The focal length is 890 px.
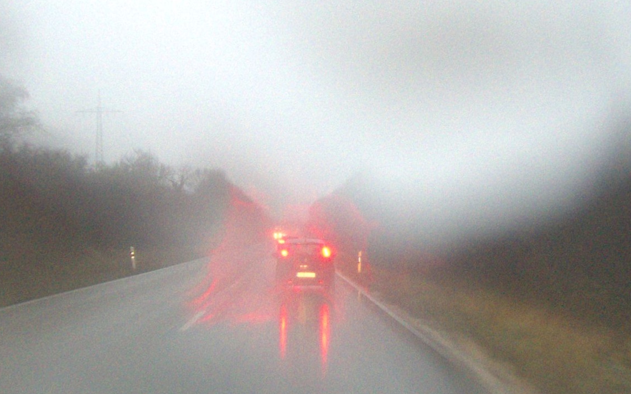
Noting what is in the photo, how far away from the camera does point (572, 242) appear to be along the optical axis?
25.0m

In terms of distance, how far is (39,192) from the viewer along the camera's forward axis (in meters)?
36.6

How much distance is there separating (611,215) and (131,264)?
21010mm

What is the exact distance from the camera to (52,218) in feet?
121

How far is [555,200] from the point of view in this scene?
24.8m

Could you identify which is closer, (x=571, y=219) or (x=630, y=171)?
(x=630, y=171)

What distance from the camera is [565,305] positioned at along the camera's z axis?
877 inches

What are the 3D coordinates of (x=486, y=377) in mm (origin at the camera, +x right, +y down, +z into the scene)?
(1913, 1931, 9946)

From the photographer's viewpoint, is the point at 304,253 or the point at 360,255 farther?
the point at 360,255

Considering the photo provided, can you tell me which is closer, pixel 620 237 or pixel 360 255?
pixel 620 237

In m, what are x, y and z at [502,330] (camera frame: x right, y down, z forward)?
(3.19, 2.17, 15.15)

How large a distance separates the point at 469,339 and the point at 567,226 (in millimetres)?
11681

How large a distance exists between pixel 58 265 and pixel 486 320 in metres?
22.9

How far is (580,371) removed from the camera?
1032 centimetres

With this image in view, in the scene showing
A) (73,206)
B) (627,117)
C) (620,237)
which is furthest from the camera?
(73,206)

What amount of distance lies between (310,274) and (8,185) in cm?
1423

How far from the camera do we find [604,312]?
20.4 m

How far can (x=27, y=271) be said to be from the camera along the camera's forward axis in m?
31.0

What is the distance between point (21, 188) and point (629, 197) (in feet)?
80.6

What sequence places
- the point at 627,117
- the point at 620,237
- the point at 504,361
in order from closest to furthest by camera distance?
the point at 504,361
the point at 620,237
the point at 627,117

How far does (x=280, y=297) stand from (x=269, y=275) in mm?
631

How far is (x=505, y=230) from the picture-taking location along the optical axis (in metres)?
30.4

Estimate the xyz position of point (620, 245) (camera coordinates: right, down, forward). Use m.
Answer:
(6.21, 0.96, 18.21)
